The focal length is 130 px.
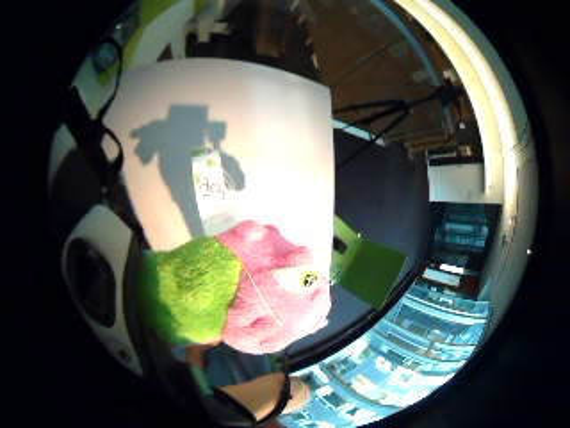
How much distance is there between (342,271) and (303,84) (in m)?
1.084

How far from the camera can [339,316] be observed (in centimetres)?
170.4

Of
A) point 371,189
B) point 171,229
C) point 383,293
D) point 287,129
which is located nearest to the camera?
point 171,229

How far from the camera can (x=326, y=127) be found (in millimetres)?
389

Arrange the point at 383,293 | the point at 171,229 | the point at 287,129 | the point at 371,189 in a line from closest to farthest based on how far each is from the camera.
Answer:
the point at 171,229 → the point at 287,129 → the point at 383,293 → the point at 371,189

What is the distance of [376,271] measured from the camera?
722 mm

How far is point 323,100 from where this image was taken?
37.3 centimetres

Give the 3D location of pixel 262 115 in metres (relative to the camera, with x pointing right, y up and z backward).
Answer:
(-0.068, 0.230, -0.296)

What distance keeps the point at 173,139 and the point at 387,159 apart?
8.370 feet

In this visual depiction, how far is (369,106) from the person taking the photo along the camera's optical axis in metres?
0.506

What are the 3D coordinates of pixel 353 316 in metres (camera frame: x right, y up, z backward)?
(1.183, -2.044, -1.861)

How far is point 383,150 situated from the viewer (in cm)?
179.1

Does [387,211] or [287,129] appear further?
[387,211]

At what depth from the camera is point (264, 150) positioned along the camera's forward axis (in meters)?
0.314

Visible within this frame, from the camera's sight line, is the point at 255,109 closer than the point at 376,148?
Yes

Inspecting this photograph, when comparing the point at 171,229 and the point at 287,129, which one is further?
the point at 287,129

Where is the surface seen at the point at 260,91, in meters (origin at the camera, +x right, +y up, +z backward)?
(-0.076, 0.303, -0.283)

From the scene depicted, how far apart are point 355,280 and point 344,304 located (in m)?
1.437

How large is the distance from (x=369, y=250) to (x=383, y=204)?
1.365m

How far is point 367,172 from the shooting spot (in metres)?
1.628

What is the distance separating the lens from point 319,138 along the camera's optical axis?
1.242 ft

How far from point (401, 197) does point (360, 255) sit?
210.5 centimetres
